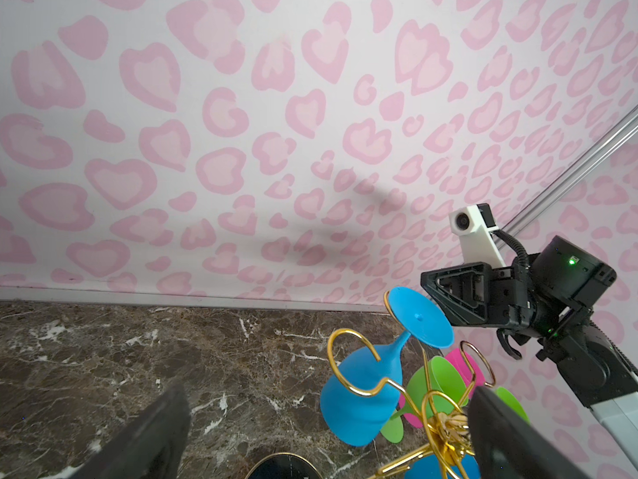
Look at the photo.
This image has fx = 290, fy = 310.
Query: Kindly provide the distance between the surface at (x=487, y=168) and the surface at (x=251, y=476). Tell me briefly.
Result: Around 675 mm.
Query: What's the distance to the surface at (x=222, y=404) from the camera position? Answer in a sentence.
Result: It's about 446 mm away.
Query: Need to know the nearer one: the surface at (x=438, y=220) or the surface at (x=71, y=334). Tell me briefly.
Result: the surface at (x=71, y=334)
Query: So how far away from us is the surface at (x=492, y=50) in this picture? Tell me briefly.
Result: 443 mm.
